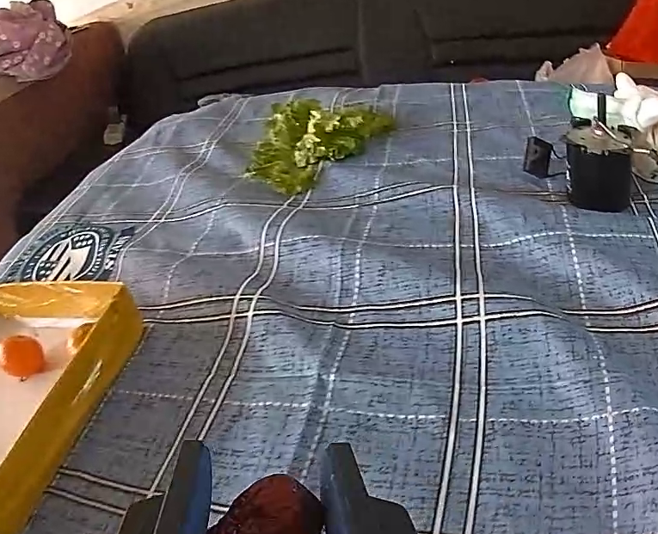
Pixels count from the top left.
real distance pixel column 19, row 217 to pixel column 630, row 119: 1.511 m
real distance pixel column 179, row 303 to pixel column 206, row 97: 1.245 m
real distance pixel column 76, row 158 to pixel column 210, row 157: 1.115 m
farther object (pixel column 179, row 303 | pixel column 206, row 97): pixel column 206, row 97
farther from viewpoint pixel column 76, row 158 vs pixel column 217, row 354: pixel column 76, row 158
